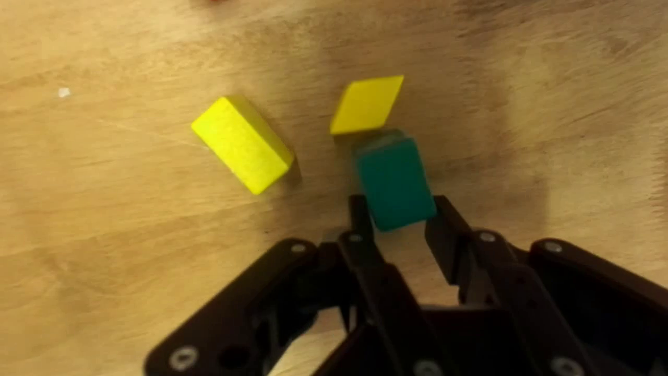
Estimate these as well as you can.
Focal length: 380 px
Looking at this picture, how long is the green block?
(A) 0.059 metres
(B) 0.036 metres

(B)

Determine the physical width of the green block.

0.024 metres.

Give me the direct distance from the yellow brick at (230, 127) to the green block at (390, 170).
(A) 0.115 metres
(B) 0.062 metres

(B)

the depth at the green block?
(A) 0.144 metres
(B) 0.088 metres

(A)

What's the camera depth reading for the yellow brick at (230, 127)?
(A) 0.248 metres
(B) 0.143 metres

(B)

